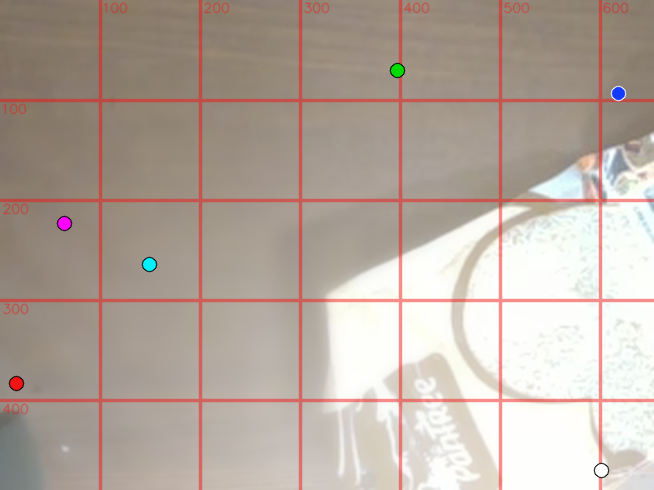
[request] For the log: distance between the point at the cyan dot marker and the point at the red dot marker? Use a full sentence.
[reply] A string stretched from the point at the cyan dot marker to the point at the red dot marker would measure 75 mm.
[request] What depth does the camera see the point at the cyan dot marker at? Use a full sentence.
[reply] In this image, the depth of the point at the cyan dot marker is roughly 325 mm.
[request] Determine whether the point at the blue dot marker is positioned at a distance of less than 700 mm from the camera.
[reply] Yes.
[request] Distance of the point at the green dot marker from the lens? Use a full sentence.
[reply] From where the picture was taken, the point at the green dot marker is about 319 mm away.
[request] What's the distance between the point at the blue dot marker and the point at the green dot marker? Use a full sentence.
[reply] The straight-line distance between the point at the blue dot marker and the point at the green dot marker is 106 mm.
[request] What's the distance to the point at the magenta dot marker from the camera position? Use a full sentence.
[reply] The point at the magenta dot marker lies at roughly 321 mm from the camera.
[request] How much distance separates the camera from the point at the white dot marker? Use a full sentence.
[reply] Along the camera's viewing axis, the point at the white dot marker is 320 mm out.
